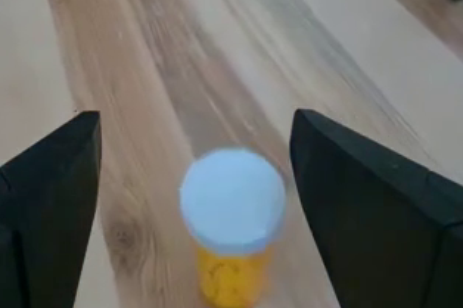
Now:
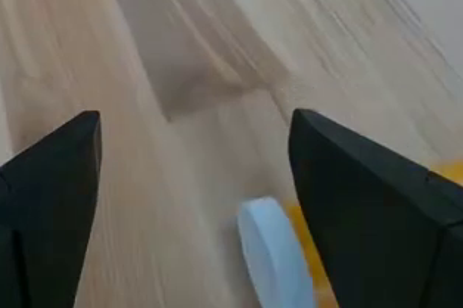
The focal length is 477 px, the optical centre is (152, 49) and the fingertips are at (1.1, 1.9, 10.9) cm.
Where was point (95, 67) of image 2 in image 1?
[163, 171]
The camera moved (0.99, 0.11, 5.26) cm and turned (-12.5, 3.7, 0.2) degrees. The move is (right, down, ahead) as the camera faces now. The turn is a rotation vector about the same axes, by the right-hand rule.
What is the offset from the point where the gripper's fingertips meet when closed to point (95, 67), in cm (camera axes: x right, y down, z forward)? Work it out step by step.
Match in image 1: (163, 171)
Lens distortion: small
Without the rotation = (163, 171) rotated by (12.5, -3.7, -0.2) degrees = (132, 64)
Disparity in x = 132 - 95 = 37 px
Pixels from centre = 132 - 152 = -20 px
Depth = (focal length * move right - pixels from centre * move ahead) / disparity = (477 * 0.99 - (-20) * 5.26) / 37 = (472.23 - (-105.2)) / 37 = 577.43 / 37 = 15.6 cm
Right of the camera = (x - centre x) * depth / focal length = (95 - 152) * 15.6 / 477 = -1.9 cm
Down from the camera = (y - centre y) * depth / focal length = (67 - 49) * 15.6 / 477 = 0.6 cm
From the fingertips = (right, down, depth) - fingertips = (-1.9, 0.6, 15.6) - (1.1, 1.9, 10.9) = (-3.0, -1.3, 4.7) cm
Is that point where the fingertips would close? no
